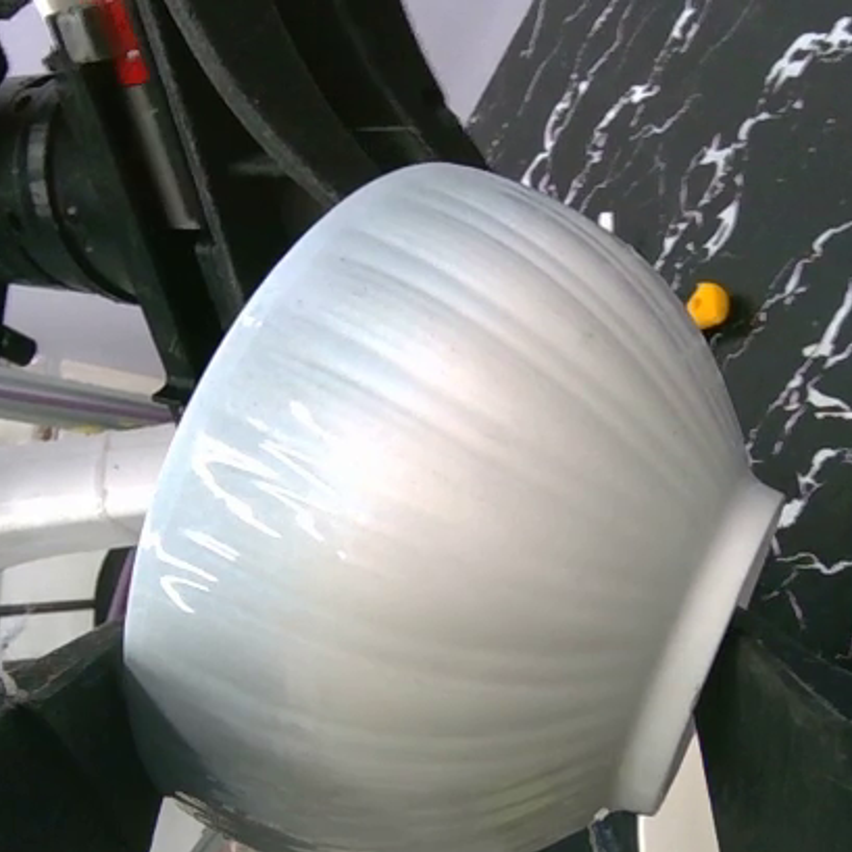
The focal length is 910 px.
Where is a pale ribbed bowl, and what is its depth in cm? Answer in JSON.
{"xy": [461, 519], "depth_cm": 10.5}
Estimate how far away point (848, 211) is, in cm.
35.5
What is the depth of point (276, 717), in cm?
10.7
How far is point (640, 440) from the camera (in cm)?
11.4
